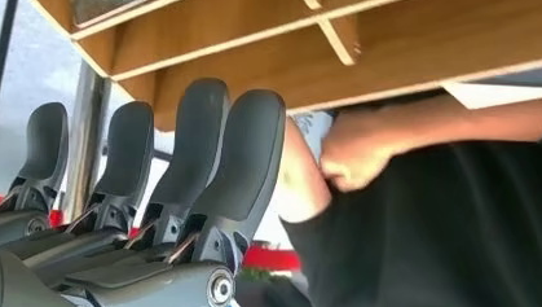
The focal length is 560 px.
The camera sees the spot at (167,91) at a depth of 244 millimetres.
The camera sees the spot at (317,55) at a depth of 213 millimetres.
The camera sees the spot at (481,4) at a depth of 187 millimetres.
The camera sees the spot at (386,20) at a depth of 203 millimetres.
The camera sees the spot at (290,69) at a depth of 217 millimetres.
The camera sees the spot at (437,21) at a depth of 193 millimetres.
